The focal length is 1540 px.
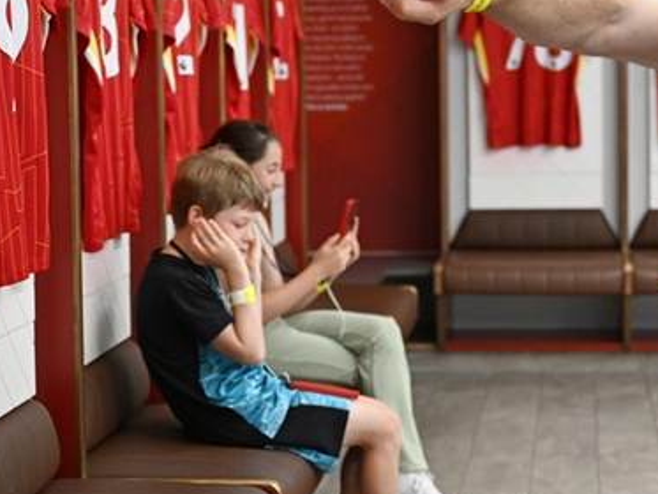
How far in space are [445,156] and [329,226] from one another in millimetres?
1064

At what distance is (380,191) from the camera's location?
8325 mm

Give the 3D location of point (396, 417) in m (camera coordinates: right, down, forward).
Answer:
(0.17, 0.44, 4.02)

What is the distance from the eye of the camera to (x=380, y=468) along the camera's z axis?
3.95 meters

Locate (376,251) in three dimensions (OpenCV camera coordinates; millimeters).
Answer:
(260, 24, 8375)

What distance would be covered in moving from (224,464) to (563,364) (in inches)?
147

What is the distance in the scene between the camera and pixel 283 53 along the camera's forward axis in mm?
6573

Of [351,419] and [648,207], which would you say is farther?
[648,207]

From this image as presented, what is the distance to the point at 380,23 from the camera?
8206 mm

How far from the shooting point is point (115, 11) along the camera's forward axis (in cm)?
428

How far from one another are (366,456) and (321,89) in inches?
180

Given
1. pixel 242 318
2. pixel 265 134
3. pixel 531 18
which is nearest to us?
pixel 531 18

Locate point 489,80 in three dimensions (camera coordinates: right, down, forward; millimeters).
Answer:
(802, -833, 7624)

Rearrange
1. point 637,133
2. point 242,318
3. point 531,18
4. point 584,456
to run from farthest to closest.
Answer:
1. point 637,133
2. point 584,456
3. point 242,318
4. point 531,18

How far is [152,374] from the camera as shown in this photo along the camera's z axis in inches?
159

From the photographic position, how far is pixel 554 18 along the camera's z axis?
208cm

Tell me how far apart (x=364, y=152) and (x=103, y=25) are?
421cm

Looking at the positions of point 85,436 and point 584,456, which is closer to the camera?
point 85,436

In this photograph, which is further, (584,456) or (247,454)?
(584,456)

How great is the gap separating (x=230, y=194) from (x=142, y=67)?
92 centimetres

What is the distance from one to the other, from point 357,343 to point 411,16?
314 centimetres

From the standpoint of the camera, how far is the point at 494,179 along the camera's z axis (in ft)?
25.4

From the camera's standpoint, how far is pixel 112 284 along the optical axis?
4.56 m
